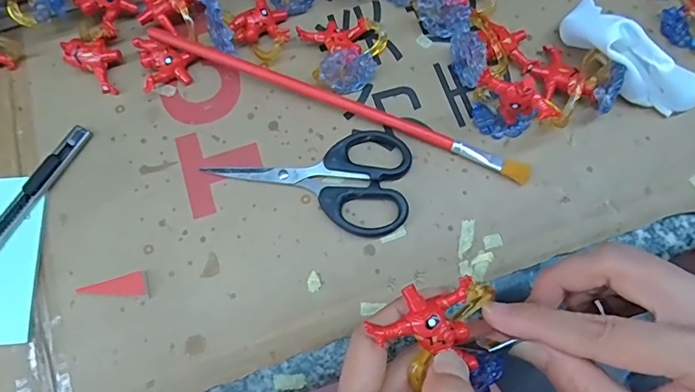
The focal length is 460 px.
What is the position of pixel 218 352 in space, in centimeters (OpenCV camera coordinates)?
(-7.3, 8.9, 26.0)

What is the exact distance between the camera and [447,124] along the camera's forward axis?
300 mm

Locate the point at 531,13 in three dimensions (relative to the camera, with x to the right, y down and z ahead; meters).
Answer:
(0.130, -0.128, 0.324)

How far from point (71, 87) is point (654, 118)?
38.6cm

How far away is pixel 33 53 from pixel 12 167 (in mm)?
87

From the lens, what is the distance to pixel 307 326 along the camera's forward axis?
0.863 ft

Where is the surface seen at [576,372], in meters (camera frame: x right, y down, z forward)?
(0.091, 0.070, 0.183)

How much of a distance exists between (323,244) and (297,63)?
12.9cm

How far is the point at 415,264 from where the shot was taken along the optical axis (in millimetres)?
274

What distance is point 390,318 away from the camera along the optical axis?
0.204 m

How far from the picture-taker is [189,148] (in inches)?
11.67

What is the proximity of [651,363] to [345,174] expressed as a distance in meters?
0.177

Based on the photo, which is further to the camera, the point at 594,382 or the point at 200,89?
the point at 200,89

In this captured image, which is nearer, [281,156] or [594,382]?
[594,382]

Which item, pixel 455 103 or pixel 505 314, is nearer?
pixel 505 314

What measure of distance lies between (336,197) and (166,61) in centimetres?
14.6

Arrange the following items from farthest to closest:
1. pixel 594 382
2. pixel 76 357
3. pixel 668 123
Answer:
pixel 668 123 > pixel 76 357 > pixel 594 382

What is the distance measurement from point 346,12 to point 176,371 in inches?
10.14

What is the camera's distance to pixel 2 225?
0.895 ft

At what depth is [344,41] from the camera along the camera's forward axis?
0.300 m

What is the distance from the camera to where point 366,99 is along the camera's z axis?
1.006ft

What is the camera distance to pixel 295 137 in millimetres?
298

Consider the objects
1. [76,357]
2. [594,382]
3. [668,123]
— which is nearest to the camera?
[594,382]
